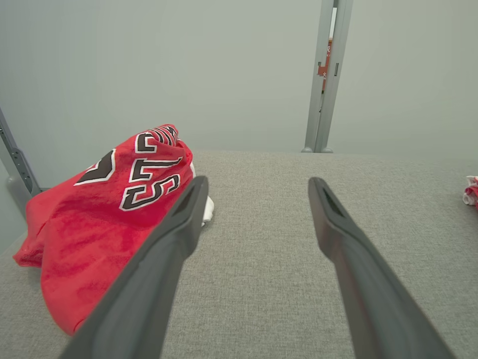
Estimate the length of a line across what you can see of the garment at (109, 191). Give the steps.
Real span ≈ 17.7 cm
Edges: (41, 281), (161, 125)
Span in the image = √((161 - 41)² + (281 - 125)²) = 197 px
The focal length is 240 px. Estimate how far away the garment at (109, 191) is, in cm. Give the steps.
Depth = focal length · real span / span in the image = 240 · 17.7 / 197 = 21.6 cm
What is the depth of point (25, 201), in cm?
64.7
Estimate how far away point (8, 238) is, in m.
0.603
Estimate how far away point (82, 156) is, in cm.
82.2
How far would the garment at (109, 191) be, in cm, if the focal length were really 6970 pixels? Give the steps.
Depth = focal length · real span / span in the image = 6970 · 17.7 / 197 = 626.2 cm
